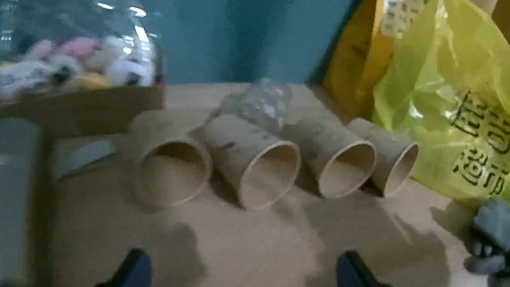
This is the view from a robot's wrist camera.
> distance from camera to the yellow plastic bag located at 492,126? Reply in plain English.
The estimated depth of the yellow plastic bag located at 492,126 from the camera is 293 mm.
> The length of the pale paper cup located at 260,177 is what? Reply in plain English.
Measured along its longest side, the pale paper cup located at 260,177 is about 99 mm.
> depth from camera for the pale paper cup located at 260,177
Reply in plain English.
The distance from the camera to the pale paper cup located at 260,177 is 315 mm.
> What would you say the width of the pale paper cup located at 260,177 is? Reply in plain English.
A grasp on the pale paper cup located at 260,177 requires a jaw opening of about 61 mm.
